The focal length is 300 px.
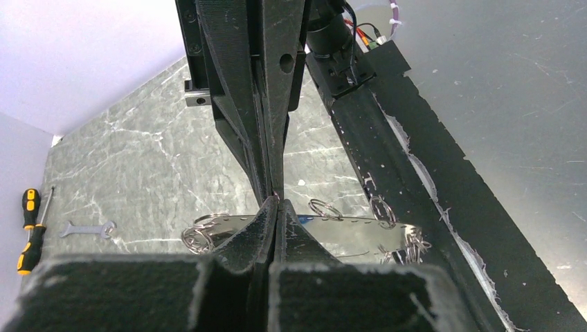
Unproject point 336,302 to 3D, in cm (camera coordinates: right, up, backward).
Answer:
(0.5, -1.4, -3.1)

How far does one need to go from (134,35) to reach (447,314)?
797mm

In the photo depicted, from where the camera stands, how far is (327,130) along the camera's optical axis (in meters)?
0.43

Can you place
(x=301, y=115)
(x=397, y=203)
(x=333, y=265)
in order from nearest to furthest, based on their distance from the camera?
(x=333, y=265)
(x=397, y=203)
(x=301, y=115)

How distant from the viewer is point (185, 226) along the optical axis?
47.4 centimetres

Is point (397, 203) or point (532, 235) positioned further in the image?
point (397, 203)

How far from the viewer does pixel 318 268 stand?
3.4 centimetres

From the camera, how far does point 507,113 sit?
0.33 m

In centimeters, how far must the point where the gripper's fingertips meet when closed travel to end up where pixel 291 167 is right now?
28.4

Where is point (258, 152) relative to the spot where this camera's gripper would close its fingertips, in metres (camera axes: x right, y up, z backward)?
(-0.012, 0.026, -0.012)

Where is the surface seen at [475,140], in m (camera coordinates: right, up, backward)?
(0.208, 0.032, -0.336)

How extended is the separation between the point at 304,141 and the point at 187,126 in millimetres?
256

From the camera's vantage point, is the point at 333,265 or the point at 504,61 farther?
the point at 504,61

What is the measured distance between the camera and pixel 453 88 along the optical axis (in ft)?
1.22

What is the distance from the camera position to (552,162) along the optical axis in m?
0.30

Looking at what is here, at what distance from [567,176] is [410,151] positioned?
148 mm

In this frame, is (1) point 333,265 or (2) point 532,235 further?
(2) point 532,235

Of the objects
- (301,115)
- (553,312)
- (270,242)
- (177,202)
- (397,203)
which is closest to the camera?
(270,242)

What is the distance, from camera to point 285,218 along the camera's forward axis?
11.1 centimetres

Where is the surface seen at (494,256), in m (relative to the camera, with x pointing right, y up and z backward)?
(0.196, -0.086, -0.287)

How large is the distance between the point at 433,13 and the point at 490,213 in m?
0.30

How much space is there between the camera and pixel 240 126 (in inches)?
6.87

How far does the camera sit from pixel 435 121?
0.36 meters

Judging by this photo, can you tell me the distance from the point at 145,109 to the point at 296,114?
0.39 metres

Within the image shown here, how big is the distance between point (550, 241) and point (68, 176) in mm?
865

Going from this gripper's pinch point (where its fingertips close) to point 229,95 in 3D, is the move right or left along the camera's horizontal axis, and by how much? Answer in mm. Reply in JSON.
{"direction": "left", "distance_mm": 26}

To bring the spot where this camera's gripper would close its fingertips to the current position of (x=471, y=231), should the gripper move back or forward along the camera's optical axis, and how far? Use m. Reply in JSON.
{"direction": "forward", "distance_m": 0.153}
